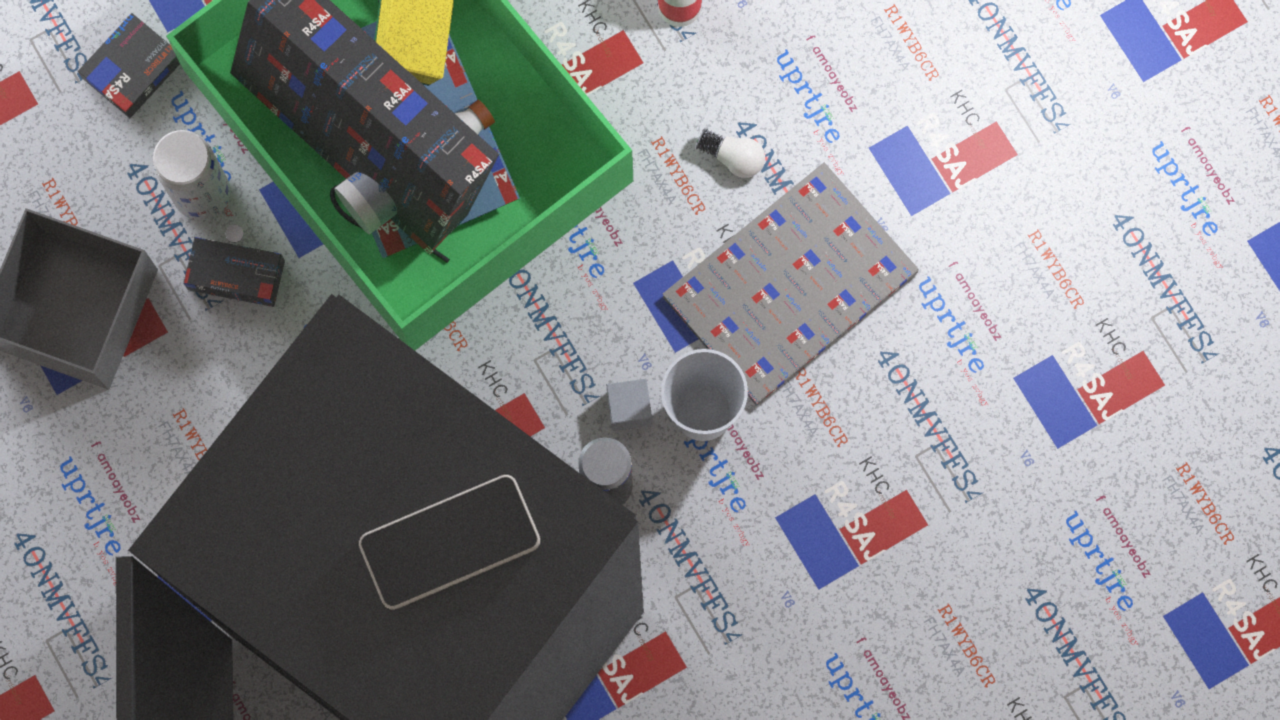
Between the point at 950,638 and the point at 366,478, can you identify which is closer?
the point at 366,478

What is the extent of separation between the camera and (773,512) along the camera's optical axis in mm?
3126

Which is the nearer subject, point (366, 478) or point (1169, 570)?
point (366, 478)

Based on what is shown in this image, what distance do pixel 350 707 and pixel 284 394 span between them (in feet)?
0.893

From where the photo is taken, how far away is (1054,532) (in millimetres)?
3119

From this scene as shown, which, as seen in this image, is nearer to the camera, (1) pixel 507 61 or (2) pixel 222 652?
(2) pixel 222 652

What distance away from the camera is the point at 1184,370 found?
3153 millimetres

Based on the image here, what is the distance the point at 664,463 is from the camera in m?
3.138

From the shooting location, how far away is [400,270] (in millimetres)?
3181

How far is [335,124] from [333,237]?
0.379ft

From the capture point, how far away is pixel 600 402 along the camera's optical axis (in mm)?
3152

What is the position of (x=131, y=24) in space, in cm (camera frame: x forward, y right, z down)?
(321.5, -54.5, -35.9)

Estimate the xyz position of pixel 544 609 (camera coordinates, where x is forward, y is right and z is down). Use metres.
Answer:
(2.507, -0.080, 0.208)

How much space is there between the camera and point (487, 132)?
315.9 centimetres

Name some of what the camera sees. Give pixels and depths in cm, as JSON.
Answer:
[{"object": "jar", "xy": [191, 175], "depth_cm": 306.2}, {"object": "bin", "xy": [71, 297], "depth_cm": 317.8}]

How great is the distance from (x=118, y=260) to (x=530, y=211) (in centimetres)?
44.0

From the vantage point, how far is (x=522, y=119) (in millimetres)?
3214

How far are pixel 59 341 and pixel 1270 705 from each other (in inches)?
51.83
